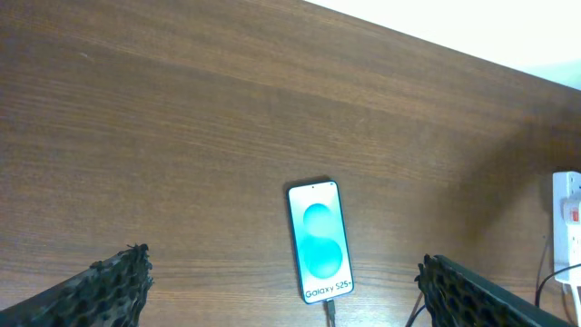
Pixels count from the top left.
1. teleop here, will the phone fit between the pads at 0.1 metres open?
yes
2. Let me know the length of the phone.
I make the phone about 0.16 metres.
